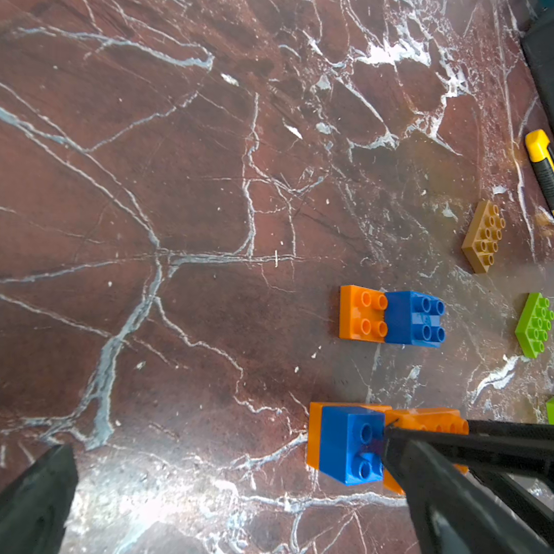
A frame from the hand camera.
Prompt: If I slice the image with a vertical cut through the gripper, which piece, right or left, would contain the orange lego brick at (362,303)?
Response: right

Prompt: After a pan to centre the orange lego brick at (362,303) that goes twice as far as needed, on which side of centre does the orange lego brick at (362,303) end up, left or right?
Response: left

